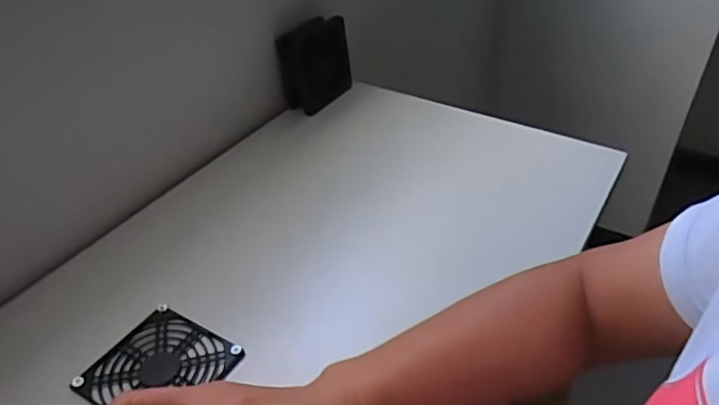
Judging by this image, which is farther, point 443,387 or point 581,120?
point 581,120

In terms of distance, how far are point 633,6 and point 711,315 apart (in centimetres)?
126.8

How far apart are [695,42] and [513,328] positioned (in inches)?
54.78

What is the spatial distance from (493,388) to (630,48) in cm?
133.2

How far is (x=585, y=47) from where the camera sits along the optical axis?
1427mm

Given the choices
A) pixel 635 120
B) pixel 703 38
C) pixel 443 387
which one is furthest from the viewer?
pixel 635 120

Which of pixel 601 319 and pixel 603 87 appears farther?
pixel 603 87

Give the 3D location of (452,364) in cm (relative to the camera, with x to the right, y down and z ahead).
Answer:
(6.0, 10.5, 36.5)

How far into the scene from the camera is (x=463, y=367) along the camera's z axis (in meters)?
0.366

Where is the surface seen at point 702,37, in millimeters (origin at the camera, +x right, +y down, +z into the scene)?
(866, -415, 1437)

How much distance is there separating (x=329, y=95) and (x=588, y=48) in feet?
3.149

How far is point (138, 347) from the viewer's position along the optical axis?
17.37 inches

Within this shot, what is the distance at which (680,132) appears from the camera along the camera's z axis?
5.337 feet

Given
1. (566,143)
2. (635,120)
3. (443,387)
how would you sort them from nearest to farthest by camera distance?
(443,387) < (566,143) < (635,120)

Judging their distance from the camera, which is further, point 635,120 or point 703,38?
point 635,120

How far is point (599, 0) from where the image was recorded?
4.336ft

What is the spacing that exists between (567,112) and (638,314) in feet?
4.356

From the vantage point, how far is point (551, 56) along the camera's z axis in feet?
4.823

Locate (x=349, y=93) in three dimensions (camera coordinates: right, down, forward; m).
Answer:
(-0.013, -0.143, 0.754)

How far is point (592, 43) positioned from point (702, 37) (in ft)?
0.951

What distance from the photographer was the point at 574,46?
1.422 meters

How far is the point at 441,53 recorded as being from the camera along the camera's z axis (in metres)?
1.550

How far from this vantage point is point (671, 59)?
1488 millimetres
